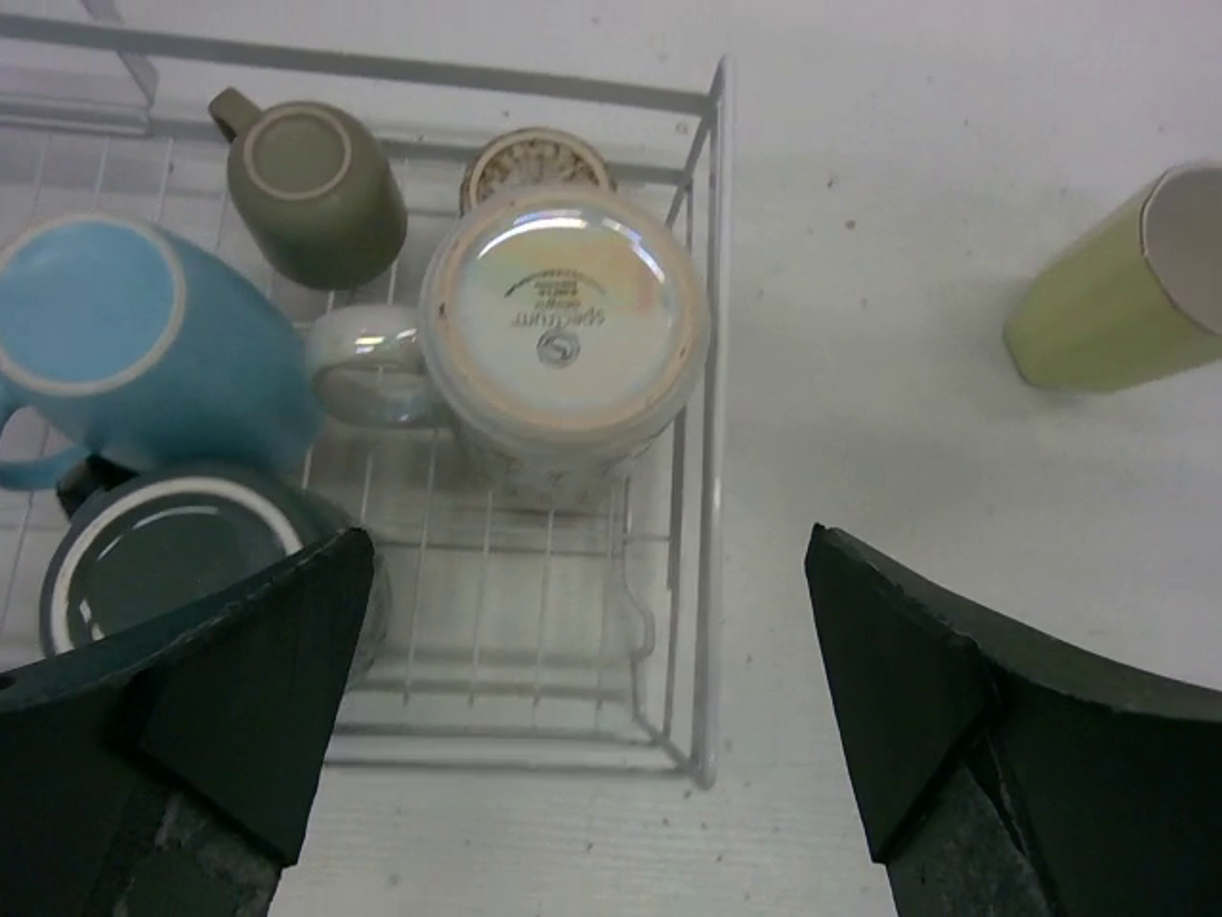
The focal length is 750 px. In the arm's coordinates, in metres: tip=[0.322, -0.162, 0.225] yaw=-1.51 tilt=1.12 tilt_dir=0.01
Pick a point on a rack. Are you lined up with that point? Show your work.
Rack: at (554, 639)
Spot straight below the gripper: (549, 637)
Gap right in the image ≈ 0.002 m
Gap up in the image ≈ -0.001 m
Image right, in the arm's axes = (cos(yaw), sin(yaw)) = (cos(-1.51), sin(-1.51)) = (0.061, -0.998)
Image up, in the arm's axes = (-sin(yaw), cos(yaw)) = (0.998, 0.061)
Move = gap right × image right + gap up × image up = 0.002 × (0.061, -0.998) + (-0.001) × (0.998, 0.061) = (-0.001, -0.002) m
Goal = tip + move = (0.322, -0.162) + (-0.001, -0.002) = (0.321, -0.164) m
Length of the move = √((-0.001)² + (-0.002)²) = 0.002 m
Lined up (within 0.02 m)? 0.002 < 0.02, so yes
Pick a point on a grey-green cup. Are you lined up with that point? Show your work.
Grey-green cup: at (316, 195)
Spot straight below the gripper: (549, 637)
Gap right in the image ≈ -0.096 m
Gap up in the image ≈ 0.155 m
Image right, in the arm's axes = (cos(yaw), sin(yaw)) = (cos(-1.51), sin(-1.51)) = (0.061, -0.998)
Image up, in the arm's axes = (-sin(yaw), cos(yaw)) = (0.998, 0.061)
Move = gap right × image right + gap up × image up = -0.096 × (0.061, -0.998) + 0.155 × (0.998, 0.061) = (0.149, 0.105) m
Goal = tip + move = (0.322, -0.162) + (0.149, 0.105) = (0.471, -0.057) m
Length of the move = √(0.149² + 0.105²) = 0.182 m
Lined up (within 0.02 m)? 0.182 ≥ 0.02, so no
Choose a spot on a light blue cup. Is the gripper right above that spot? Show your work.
Light blue cup: at (138, 342)
Spot straight below the gripper: (549, 637)
Gap right in the image ≈ -0.124 m
Gap up in the image ≈ 0.074 m
Image right, in the arm's axes = (cos(yaw), sin(yaw)) = (cos(-1.51), sin(-1.51)) = (0.061, -0.998)
Image up, in the arm's axes = (-sin(yaw), cos(yaw)) = (0.998, 0.061)
Move = gap right × image right + gap up × image up = -0.124 × (0.061, -0.998) + 0.074 × (0.998, 0.061) = (0.066, 0.128) m
Goal = tip + move = (0.322, -0.162) + (0.066, 0.128) = (0.388, -0.034) m
Length of the move = √(0.066² + 0.128²) = 0.144 m
Lined up (within 0.02 m)? 0.144 ≥ 0.02, so no
